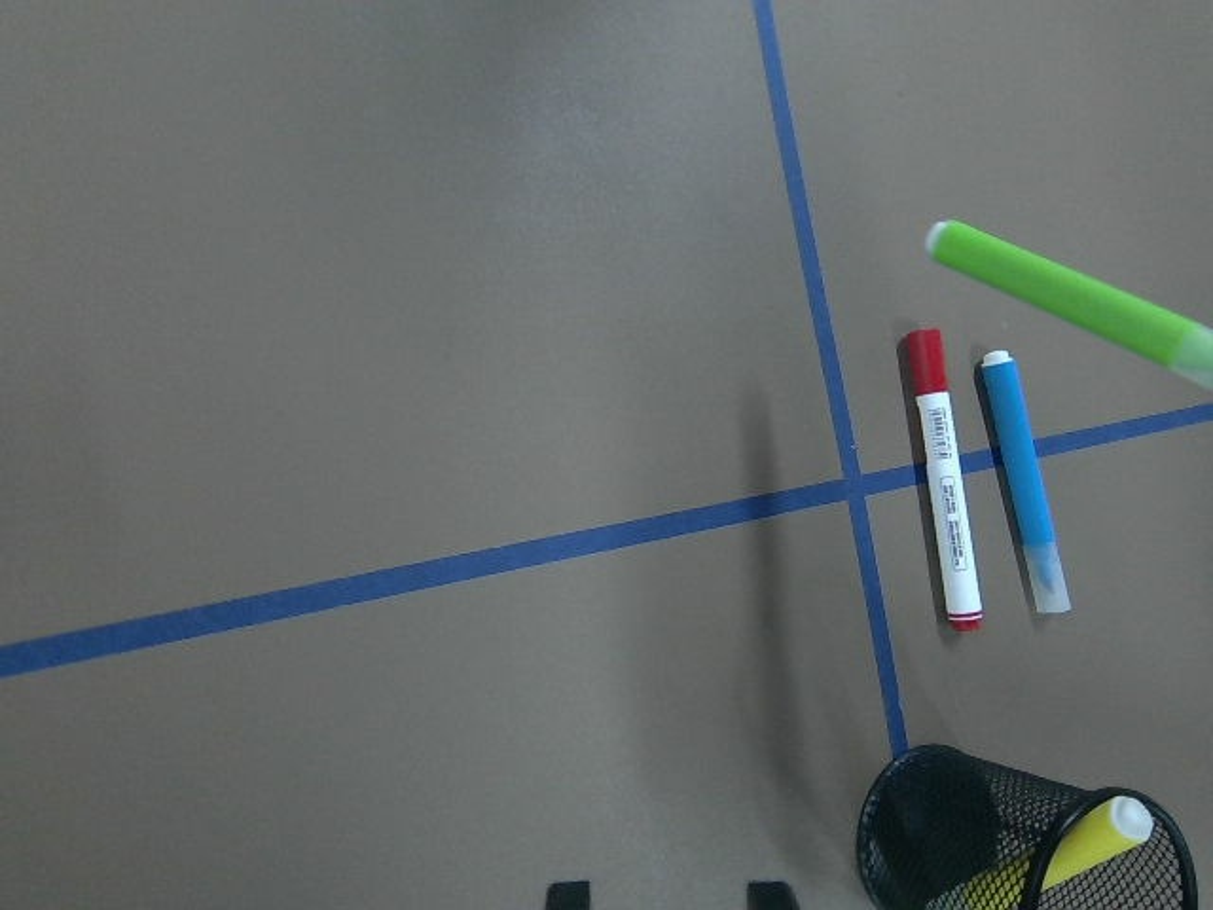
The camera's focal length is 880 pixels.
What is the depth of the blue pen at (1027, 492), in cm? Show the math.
True span ~ 13.3 cm
Edges: (995, 350), (1054, 611)
Span in the image = sqrt((1054 - 995)**2 + (611 - 350)**2) = 268 px
Distance from the camera = focal length * true span / span in the image = 880 * 13.3 / 268 = 43.7 cm
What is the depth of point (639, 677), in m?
0.358
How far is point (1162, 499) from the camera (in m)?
0.488
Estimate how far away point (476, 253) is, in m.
0.346
